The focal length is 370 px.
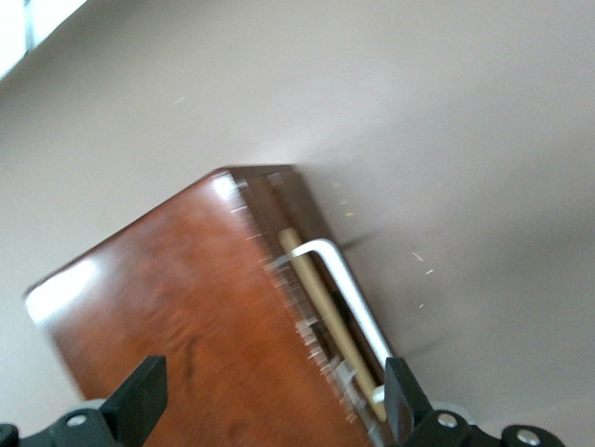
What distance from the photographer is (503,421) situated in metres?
0.475

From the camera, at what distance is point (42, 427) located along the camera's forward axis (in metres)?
0.704

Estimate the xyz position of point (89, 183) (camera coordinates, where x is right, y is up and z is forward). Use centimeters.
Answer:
(-33.0, 6.3, 58.7)

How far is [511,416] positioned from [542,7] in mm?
488

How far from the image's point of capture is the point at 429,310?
18.84 inches

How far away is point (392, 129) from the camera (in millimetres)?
457

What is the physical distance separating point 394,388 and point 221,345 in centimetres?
22.2

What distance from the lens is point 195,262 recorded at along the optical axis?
316 millimetres

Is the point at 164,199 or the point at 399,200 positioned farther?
the point at 164,199

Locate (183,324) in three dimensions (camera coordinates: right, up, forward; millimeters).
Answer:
(-101, -90, 329)

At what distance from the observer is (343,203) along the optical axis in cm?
48.7

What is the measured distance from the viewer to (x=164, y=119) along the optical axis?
1.758ft

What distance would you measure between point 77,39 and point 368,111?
0.447 m

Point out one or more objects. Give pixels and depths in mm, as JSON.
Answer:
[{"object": "wooden box", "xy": [193, 309], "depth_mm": 324}]

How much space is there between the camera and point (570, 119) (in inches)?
15.96

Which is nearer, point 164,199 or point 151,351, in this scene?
point 151,351

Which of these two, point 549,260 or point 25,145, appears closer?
point 549,260

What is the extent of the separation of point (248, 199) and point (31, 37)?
52.0 centimetres
